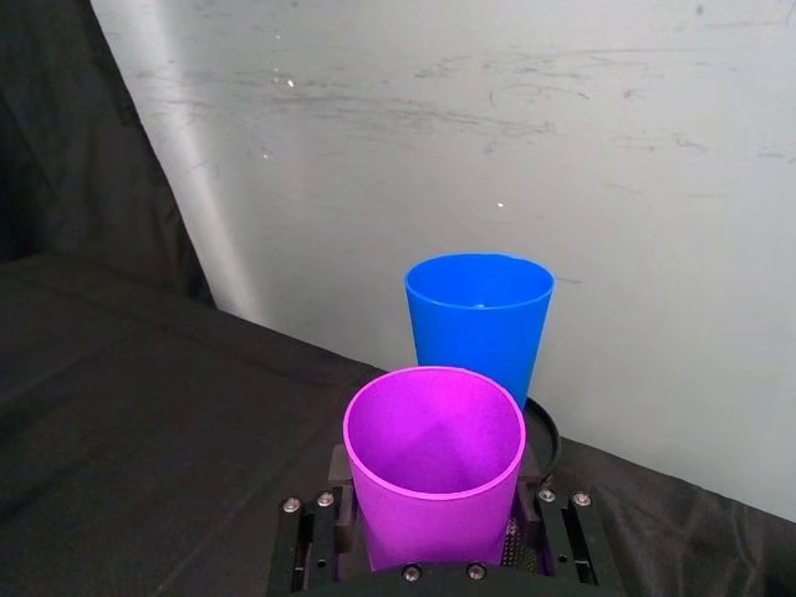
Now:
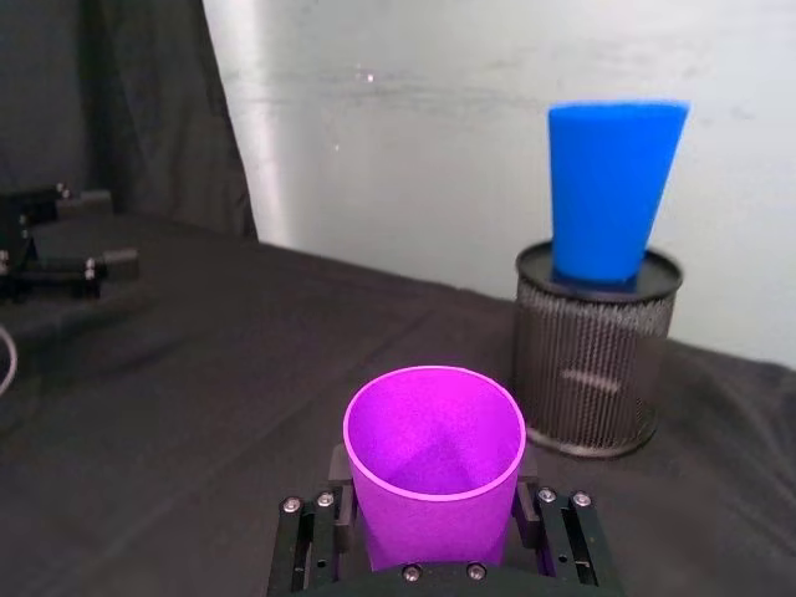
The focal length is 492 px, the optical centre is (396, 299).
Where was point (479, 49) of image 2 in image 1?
[402, 55]
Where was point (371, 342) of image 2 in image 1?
[267, 463]
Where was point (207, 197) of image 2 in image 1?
[131, 216]
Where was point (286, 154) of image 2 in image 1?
[215, 160]
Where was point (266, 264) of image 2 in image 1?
[175, 333]
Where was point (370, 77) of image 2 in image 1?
[290, 82]
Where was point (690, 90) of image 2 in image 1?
[631, 113]
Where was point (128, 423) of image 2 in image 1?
out of view
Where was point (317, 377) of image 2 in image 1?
[202, 524]
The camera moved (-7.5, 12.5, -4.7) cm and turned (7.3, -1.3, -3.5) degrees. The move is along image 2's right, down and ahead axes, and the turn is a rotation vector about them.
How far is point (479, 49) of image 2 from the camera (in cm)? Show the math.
Match in image 1: (402, 55)
Lens distortion: small
With the camera's turn undone = (402, 55) rotated by (-7.3, 1.3, 3.5) degrees = (425, 130)
Parallax in y = 130 - 49 = 81 px
Pixels from centre = 130 - 299 = -169 px
Depth = (focal length * move down - pixels from centre * move ahead) / parallax = (492 * 12.5 - (-169) * (-4.7)) / 81 = (6150 - 794.3) / 81 = 5355.7 / 81 = 66.1 cm
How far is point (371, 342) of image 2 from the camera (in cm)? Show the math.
Match in image 1: (267, 463)
Lens distortion: small
With the camera's turn undone = (267, 463) rotated by (-7.3, 1.3, 3.5) degrees = (260, 526)
Parallax in y = 526 - 342 = 184 px
Pixels from centre = 526 - 299 = 227 px
Depth = (focal length * move down - pixels from centre * move ahead) / parallax = (492 * 12.5 - 227 * (-4.7)) / 184 = (6150 - (-1066.9)) / 184 = 7216.9 / 184 = 39.2 cm
